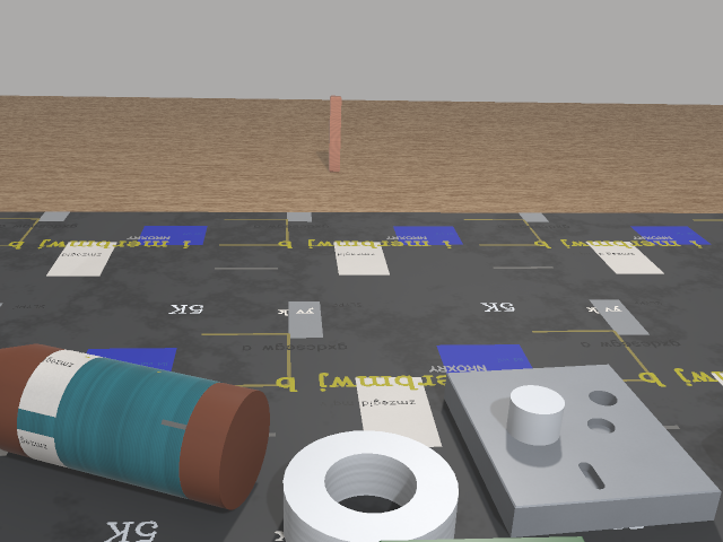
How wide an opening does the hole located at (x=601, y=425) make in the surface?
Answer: 0.011 meters
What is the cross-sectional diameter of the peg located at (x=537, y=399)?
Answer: 0.021 meters
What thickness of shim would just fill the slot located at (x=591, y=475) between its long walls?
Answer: 0.005 meters
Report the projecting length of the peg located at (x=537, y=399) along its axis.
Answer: 0.014 meters
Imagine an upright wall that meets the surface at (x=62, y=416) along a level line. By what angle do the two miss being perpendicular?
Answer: 60°
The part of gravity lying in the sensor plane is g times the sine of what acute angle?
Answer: 66°
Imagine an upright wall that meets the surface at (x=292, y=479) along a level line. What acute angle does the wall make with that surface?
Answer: 90°
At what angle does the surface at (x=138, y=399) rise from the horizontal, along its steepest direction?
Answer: 28°
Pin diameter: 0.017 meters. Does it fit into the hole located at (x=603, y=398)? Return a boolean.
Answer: false
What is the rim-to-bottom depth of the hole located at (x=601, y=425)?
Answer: 0.003 meters
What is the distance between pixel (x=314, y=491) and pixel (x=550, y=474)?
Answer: 0.088 meters
